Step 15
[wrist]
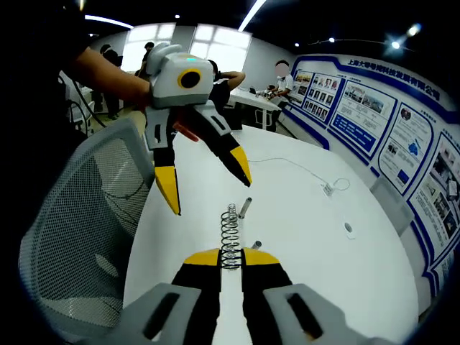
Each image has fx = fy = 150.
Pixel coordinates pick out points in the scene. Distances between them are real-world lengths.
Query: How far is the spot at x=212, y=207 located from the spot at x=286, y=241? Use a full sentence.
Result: As the crow flies, the spot at x=212, y=207 to the spot at x=286, y=241 is 18.6 cm.
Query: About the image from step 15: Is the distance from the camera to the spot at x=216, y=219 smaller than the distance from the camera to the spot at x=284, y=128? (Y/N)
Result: Y
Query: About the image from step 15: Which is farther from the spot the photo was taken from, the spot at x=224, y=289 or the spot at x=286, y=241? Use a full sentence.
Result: Looking at the spot at x=224, y=289 and the spot at x=286, y=241, the one further back is the spot at x=286, y=241.
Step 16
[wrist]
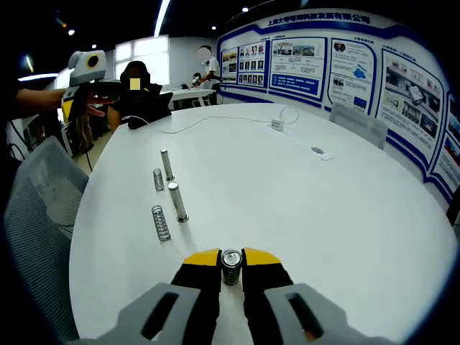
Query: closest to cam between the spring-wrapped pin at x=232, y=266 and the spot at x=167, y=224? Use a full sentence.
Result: Of the spot at x=167, y=224 and the spring-wrapped pin at x=232, y=266, the one nearer the lens is the spring-wrapped pin at x=232, y=266.
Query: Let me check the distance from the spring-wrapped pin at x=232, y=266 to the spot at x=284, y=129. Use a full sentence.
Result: The Euclidean distance from the spring-wrapped pin at x=232, y=266 to the spot at x=284, y=129 measures 51.3 cm.
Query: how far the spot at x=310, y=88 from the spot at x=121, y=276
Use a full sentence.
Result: Taking depth into account, the spot at x=310, y=88 and the spot at x=121, y=276 are 257.1 cm apart.
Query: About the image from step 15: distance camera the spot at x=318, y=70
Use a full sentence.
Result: The camera sees the spot at x=318, y=70 at a depth of 249.9 cm.
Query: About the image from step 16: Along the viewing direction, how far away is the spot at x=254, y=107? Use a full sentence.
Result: The photo places the spot at x=254, y=107 at a depth of 82.6 cm.
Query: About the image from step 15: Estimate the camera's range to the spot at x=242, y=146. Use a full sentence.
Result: The spot at x=242, y=146 sits 61.1 cm from the camera.
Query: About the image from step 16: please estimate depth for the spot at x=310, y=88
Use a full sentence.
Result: Measured from the camera, the spot at x=310, y=88 is 177.7 cm away.
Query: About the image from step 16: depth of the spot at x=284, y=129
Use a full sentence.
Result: The spot at x=284, y=129 sits 50.7 cm from the camera.
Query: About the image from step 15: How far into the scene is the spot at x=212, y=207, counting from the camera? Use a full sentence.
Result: The spot at x=212, y=207 sits 33.2 cm from the camera.
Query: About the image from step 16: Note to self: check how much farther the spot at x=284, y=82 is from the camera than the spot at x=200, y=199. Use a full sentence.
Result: The spot at x=284, y=82 sits deeper in the scene than the spot at x=200, y=199, by 193.3 cm.
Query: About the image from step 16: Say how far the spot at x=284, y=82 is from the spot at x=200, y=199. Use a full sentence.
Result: The segment joining the spot at x=284, y=82 and the spot at x=200, y=199 has a length of 274.2 cm.
